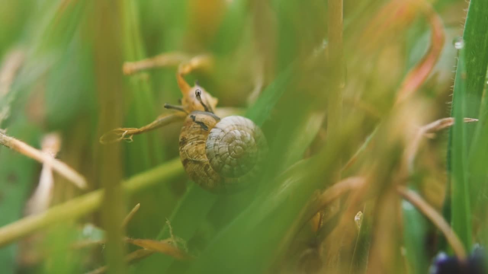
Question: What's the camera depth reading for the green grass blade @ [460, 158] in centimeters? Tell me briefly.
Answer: 7.4 centimetres or so.

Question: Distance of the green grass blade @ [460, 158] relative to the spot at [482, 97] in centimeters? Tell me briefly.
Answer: Around 1.5 centimetres, point to point.

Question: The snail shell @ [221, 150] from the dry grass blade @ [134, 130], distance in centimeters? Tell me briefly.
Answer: About 1.4 centimetres apart.

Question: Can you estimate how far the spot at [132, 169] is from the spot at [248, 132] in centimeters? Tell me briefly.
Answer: 2.3 centimetres

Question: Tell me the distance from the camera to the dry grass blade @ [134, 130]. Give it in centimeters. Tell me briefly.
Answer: Roughly 9.1 centimetres.

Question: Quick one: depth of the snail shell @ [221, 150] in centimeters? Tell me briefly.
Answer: The snail shell @ [221, 150] sits about 8.9 centimetres away.

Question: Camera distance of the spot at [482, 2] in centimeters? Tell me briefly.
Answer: It's about 8.6 centimetres away.

